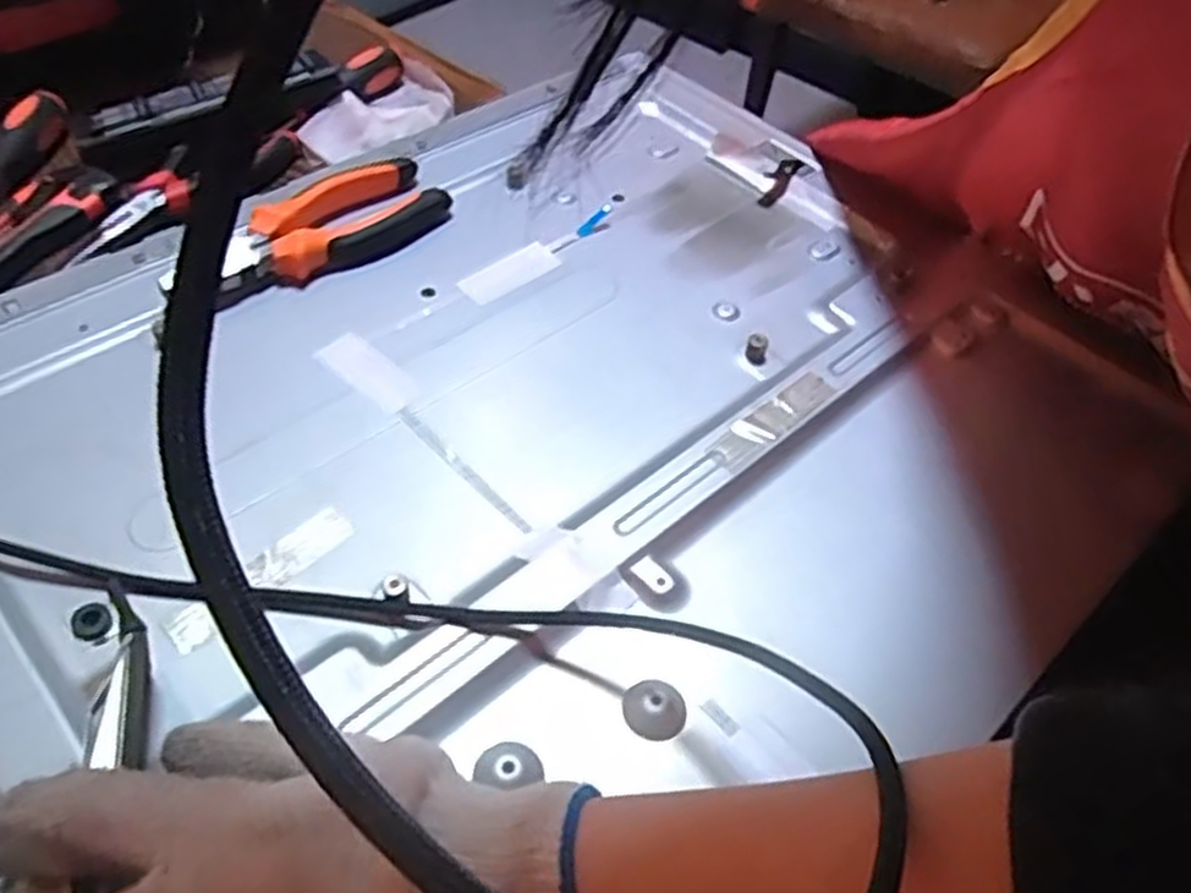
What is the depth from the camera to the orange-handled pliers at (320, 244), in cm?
48.5
